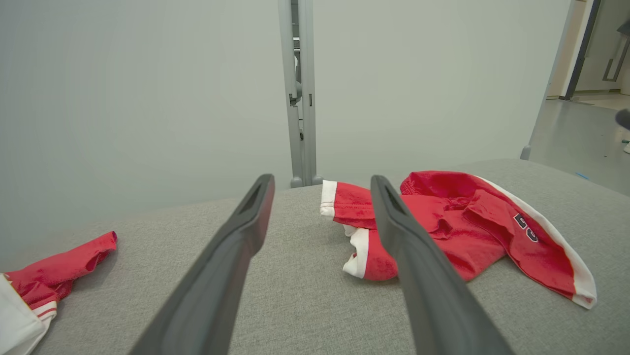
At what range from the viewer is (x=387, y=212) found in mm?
84

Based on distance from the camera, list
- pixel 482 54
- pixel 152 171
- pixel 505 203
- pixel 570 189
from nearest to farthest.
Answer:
pixel 505 203 → pixel 570 189 → pixel 152 171 → pixel 482 54

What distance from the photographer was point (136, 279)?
271 mm

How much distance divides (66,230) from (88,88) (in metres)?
0.371

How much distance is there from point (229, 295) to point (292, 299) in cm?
20.6

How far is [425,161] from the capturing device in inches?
35.38

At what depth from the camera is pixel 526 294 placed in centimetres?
23.9

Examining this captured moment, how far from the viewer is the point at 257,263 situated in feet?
0.940

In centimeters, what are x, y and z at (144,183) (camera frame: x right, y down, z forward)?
(-49.2, 4.1, 68.4)

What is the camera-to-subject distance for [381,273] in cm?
23.9

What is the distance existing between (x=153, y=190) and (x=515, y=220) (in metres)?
0.830

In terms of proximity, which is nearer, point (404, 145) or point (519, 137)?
point (404, 145)

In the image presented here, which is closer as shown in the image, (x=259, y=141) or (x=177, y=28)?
(x=177, y=28)

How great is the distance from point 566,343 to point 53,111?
38.72 inches

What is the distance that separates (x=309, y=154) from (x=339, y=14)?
0.397 m

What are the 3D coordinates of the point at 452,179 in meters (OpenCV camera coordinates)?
(0.202, 0.015, 0.348)

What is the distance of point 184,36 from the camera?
571 millimetres

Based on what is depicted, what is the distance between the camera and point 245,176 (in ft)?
2.482

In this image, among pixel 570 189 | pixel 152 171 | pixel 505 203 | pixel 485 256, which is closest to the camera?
pixel 485 256

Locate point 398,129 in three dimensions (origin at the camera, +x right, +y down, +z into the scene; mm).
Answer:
(286, -134, 814)

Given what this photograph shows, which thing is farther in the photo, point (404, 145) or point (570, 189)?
point (404, 145)

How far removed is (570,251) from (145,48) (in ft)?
2.776

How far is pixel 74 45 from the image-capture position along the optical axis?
0.519 m
